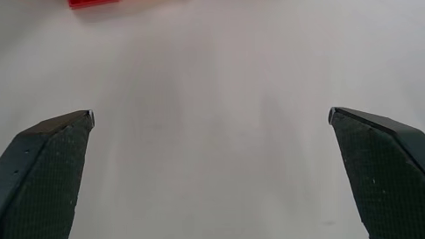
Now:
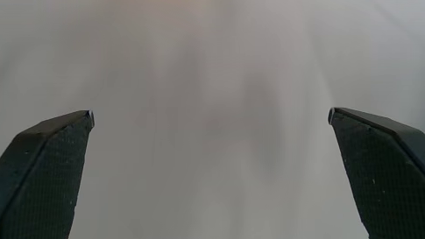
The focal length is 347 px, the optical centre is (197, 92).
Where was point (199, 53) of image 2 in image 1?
[280, 118]
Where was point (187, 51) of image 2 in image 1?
[268, 115]
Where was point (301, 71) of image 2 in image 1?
hidden
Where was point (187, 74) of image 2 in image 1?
[272, 143]
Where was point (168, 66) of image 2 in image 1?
[250, 135]
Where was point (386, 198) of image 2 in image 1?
on the gripper
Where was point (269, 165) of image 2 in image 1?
out of view
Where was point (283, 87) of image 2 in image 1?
hidden
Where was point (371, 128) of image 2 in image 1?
on the gripper
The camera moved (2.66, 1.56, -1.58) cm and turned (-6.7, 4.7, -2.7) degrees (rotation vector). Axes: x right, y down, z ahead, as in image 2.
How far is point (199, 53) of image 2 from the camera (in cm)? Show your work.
Same point in image 1: (280, 118)
Lens distortion: small
Without the rotation = (280, 118) rotated by (6.7, -4.7, 2.7) degrees = (250, 80)
Parallax in x = 250 − 199 = 51 px
Pixels from centre = 250 − 197 = 53 px
Depth = (focal length × move right − pixels from centre × move ahead) ÷ parallax = (347 × 2.66 − 53 × (-1.58)) ÷ 51 = (923.02 − (-83.74)) ÷ 51 = 1006.76 ÷ 51 = 19.7 cm
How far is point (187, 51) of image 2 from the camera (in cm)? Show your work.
Same point in image 1: (268, 115)
Lens distortion: small
Without the rotation = (268, 115) rotated by (6.7, -4.7, 2.7) degrees = (238, 77)
Parallax in x = 238 − 187 = 51 px
Pixels from centre = 238 − 197 = 41 px
Depth = (focal length × move right − pixels from centre × move ahead) ÷ parallax = (347 × 2.66 − 41 × (-1.58)) ÷ 51 = (923.02 − (-64.78)) ÷ 51 = 987.8 ÷ 51 = 19.4 cm
